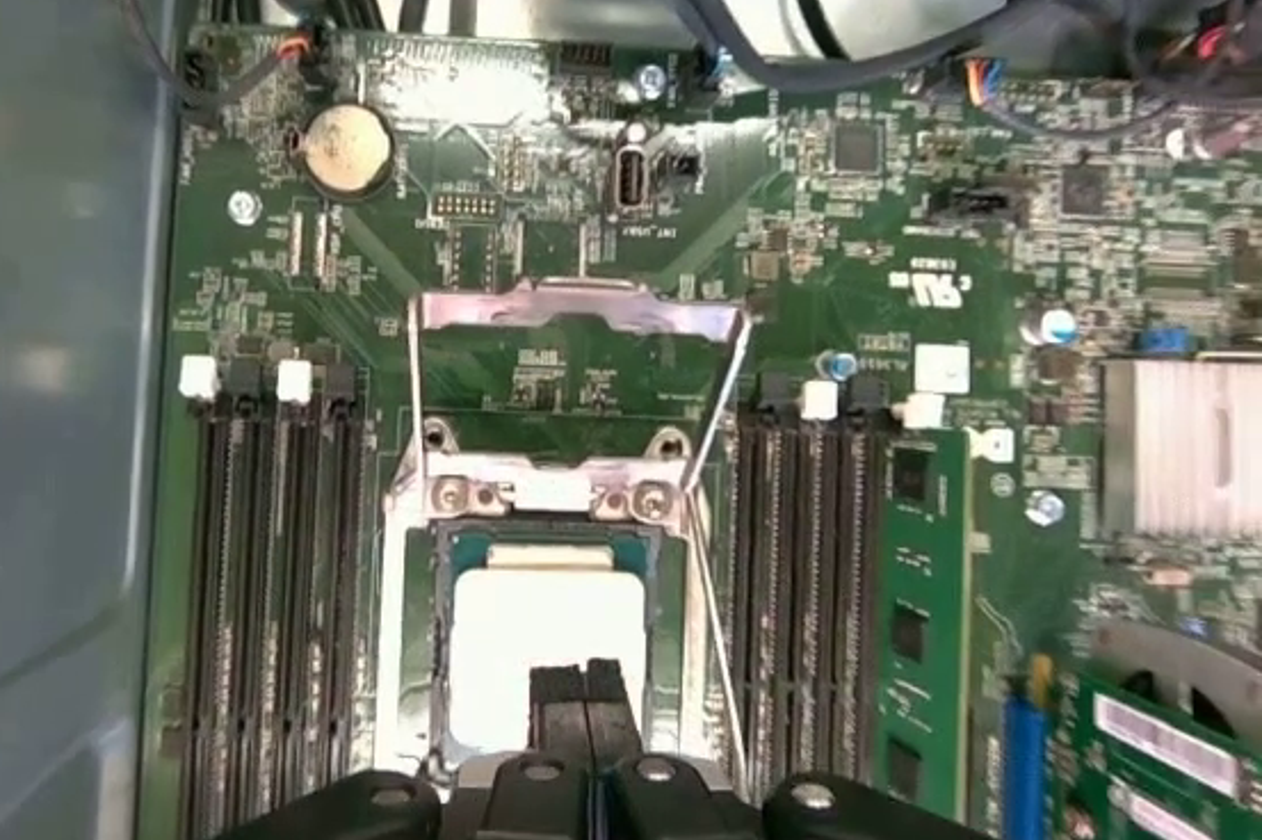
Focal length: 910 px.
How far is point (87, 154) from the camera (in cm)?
17.0
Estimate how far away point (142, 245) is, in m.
0.20
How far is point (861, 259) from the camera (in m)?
0.22
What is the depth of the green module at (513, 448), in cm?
21.1
